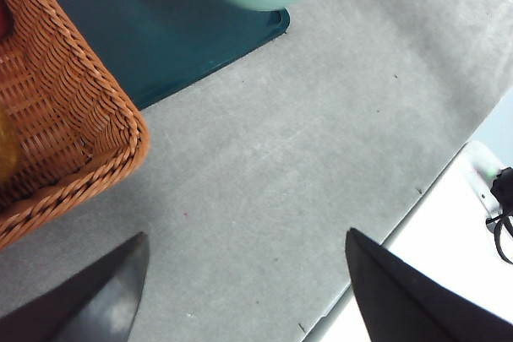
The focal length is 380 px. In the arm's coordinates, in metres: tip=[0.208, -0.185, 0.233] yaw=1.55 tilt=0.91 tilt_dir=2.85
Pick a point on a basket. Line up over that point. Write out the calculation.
Basket: pixel (66, 115)
Where the gripper would land: (163, 314)
Offset right in the picture ~ -0.097 m
Offset up in the picture ~ 0.145 m
Picture right, in the arm's axes = (cos(yaw), sin(yaw)) = (cos(1.55), sin(1.55)) = (0.021, 1.000)
Picture up, in the arm's axes = (-sin(yaw), cos(yaw)) = (-1.000, 0.021)
Move = offset right * picture right + offset up * picture up = -0.097 * (0.021, 1.000) + 0.145 * (-1.000, 0.021) = (-0.147, -0.094) m
Goal = tip + move = (0.208, -0.185) + (-0.147, -0.094) = (0.061, -0.279) m
Length of the move = sqrt((-0.147)**2 + (-0.094)**2) = 0.174 m
Lined up before the move (within 0.02 m)? 0.174 >= 0.02, so no
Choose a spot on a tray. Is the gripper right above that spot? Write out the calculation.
Tray: pixel (167, 30)
Where the gripper would land: (163, 314)
Offset right in the picture ~ -0.026 m
Offset up in the picture ~ 0.271 m
Picture right, in the arm's axes = (cos(yaw), sin(yaw)) = (cos(1.55), sin(1.55)) = (0.021, 1.000)
Picture up, in the arm's axes = (-sin(yaw), cos(yaw)) = (-1.000, 0.021)
Move = offset right * picture right + offset up * picture up = -0.026 * (0.021, 1.000) + 0.271 * (-1.000, 0.021) = (-0.272, -0.020) m
Goal = tip + move = (0.208, -0.185) + (-0.272, -0.020) = (-0.064, -0.205) m
Length of the move = sqrt((-0.272)**2 + (-0.020)**2) = 0.273 m
Lined up (within 0.02 m)? 0.273 >= 0.02, so no
